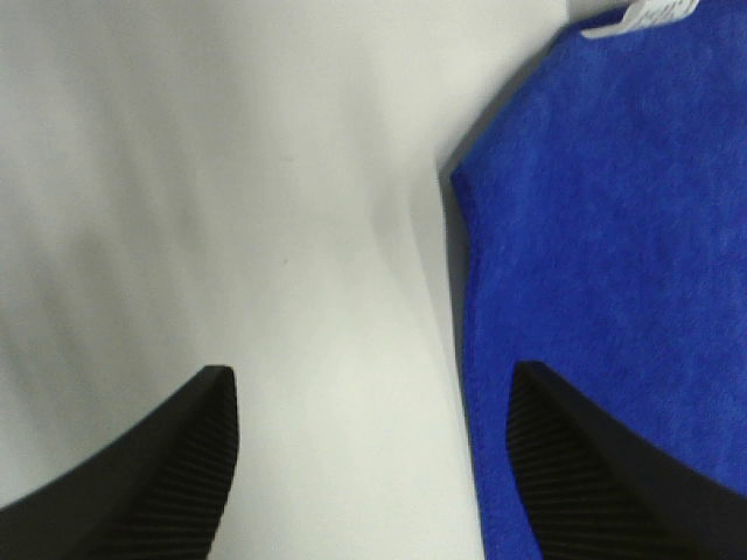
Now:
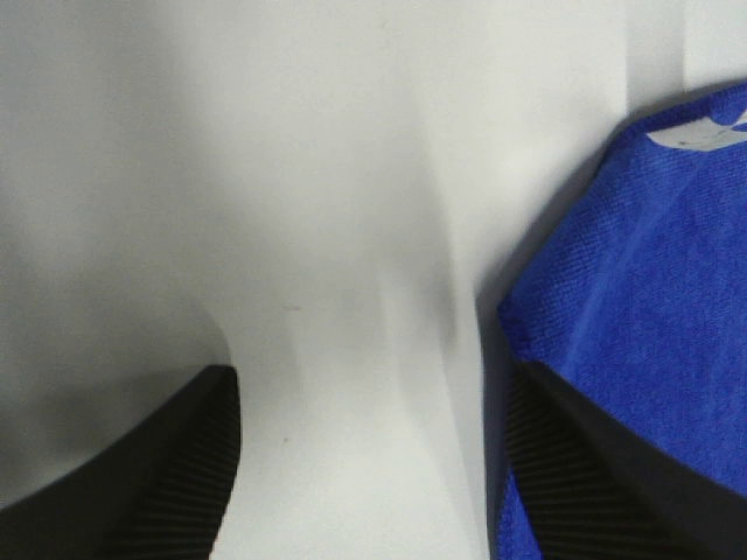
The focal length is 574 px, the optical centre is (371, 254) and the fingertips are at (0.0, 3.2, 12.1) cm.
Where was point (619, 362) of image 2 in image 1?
[573, 237]
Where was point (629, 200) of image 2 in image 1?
[558, 82]
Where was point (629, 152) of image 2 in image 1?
[562, 45]
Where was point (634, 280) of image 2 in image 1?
[583, 164]
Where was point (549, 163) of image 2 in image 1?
[494, 59]
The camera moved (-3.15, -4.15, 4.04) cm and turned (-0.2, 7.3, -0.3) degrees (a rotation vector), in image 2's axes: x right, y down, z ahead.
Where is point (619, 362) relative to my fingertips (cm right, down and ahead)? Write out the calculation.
Match in image 1: (573, 237)
Lens distortion: small
Corrected for the turn = (573, 237) rotated by (0.2, -7.3, 0.3) degrees = (494, 236)
Shift in y = 236 - 362 = -126 px
Pixels from centre = 236 - 254 = -18 px
Depth = (focal length · move down - pixels from centre · move ahead) / shift = (574 · (-4.15) - (-18) · 4.04) / (-126) = (-2382.1 - (-72.72)) / (-126) = -2309.38 / (-126) = 18.3 cm
Right of the camera = (x - centre x) · depth / focal length = (619 - 371) · 18.3 / 574 = 7.9 cm
Down from the camera = (y - centre y) · depth / focal length = (362 - 254) · 18.3 / 574 = 3.4 cm
From the fingertips = (right, down, depth) - fingertips = (7.9, 3.4, 18.3) - (0.0, 3.2, 12.1) = (7.9, 0.2, 6.2) cm
Between the fingers? no
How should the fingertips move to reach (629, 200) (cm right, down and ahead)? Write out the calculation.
Match in image 1: (558, 82)
Lens distortion: small
Corrected for the turn = (558, 82) rotated by (0.2, -7.3, 0.3) degrees = (481, 86)
Shift in x = 481 - 629 = -148 px
Pixels from centre = 481 - 371 = 110 px
Depth = (focal length · move right - pixels from centre · move ahead) / shift = (574 · (-3.15) - 110 · 4.04) / (-148) = (-1808.1 - 444.4) / (-148) = -2252.5 / (-148) = 15.2 cm
Right of the camera = (x - centre x) · depth / focal length = (629 - 371) · 15.2 / 574 = 6.8 cm
Down from the camera = (y - centre y) · depth / focal length = (200 - 254) · 15.2 / 574 = -1.4 cm
From the fingertips = (right, down, depth) - fingertips = (6.8, -1.4, 15.2) - (0.0, 3.2, 12.1) = (6.8, -4.6, 3.1) cm
Between the fingers? no
